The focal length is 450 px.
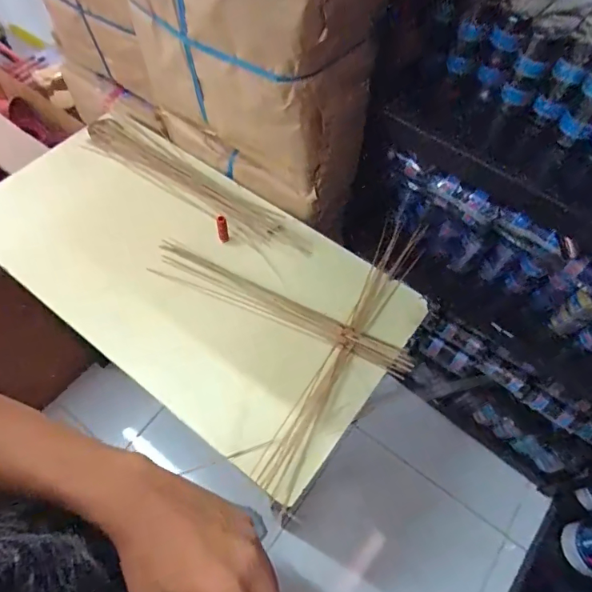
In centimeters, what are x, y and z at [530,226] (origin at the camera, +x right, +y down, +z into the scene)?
(40.4, -12.0, 77.1)

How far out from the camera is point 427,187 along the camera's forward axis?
82.2 cm

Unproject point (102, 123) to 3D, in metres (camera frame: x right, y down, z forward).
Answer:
(-0.415, -0.368, 0.954)

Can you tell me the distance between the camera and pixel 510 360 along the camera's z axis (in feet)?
3.369

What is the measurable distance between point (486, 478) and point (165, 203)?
1167 millimetres

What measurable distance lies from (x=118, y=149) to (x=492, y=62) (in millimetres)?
725

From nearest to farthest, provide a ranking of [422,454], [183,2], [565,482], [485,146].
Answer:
[183,2] → [485,146] → [565,482] → [422,454]

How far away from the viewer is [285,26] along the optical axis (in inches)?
20.98

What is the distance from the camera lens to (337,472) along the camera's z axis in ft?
4.701

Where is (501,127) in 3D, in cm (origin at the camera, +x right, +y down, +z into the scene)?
(33.4, -27.4, 72.6)

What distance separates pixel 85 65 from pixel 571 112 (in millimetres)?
1055

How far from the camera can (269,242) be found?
0.785 meters

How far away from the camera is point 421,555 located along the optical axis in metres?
1.295

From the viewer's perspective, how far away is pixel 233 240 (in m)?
0.812

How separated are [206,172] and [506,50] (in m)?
0.558

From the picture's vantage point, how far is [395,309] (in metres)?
0.750

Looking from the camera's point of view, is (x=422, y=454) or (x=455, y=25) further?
(x=422, y=454)

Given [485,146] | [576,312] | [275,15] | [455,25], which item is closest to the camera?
[275,15]

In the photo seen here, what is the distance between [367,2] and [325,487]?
4.280 ft

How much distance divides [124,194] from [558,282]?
857 millimetres

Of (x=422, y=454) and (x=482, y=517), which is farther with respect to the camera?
(x=422, y=454)

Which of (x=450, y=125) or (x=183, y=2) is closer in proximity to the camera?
(x=183, y=2)

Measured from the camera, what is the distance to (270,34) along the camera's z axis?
549mm
